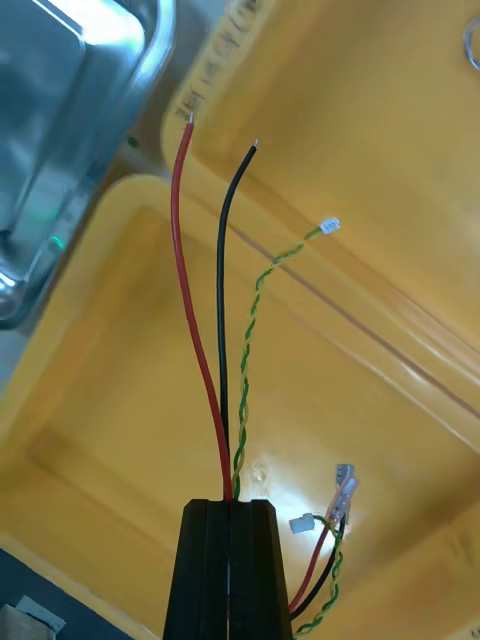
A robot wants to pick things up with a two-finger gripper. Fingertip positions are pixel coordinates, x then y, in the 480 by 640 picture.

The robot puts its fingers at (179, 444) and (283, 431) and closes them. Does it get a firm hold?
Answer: Yes

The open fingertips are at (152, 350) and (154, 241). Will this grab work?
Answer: No

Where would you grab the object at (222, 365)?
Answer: [[211, 365], [214, 456]]

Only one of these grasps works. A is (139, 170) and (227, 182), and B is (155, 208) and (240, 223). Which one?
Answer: A

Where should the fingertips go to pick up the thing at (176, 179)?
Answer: [[155, 172], [210, 182]]

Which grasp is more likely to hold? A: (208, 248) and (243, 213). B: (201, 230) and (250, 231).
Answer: B

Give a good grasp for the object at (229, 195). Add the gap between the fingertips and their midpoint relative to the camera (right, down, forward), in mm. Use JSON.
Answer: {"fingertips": [[199, 216], [252, 226]], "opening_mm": 26, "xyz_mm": [-3, -47, 189]}

